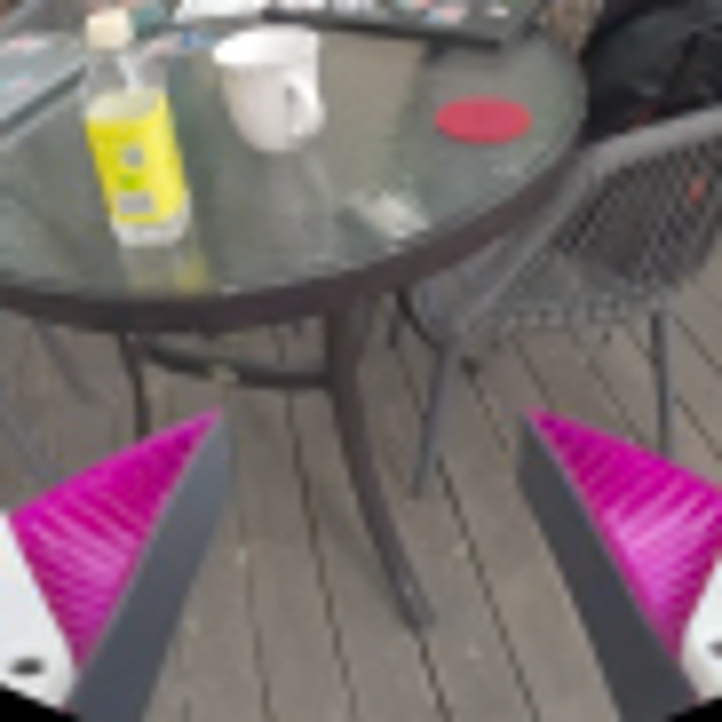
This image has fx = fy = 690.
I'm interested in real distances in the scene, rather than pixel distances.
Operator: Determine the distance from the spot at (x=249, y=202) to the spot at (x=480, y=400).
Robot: 34.4 inches
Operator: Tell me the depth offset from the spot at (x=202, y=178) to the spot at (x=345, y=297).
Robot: -3.0 inches
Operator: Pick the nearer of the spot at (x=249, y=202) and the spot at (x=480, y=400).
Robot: the spot at (x=249, y=202)
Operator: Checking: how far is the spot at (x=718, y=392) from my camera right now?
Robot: 49.1 inches
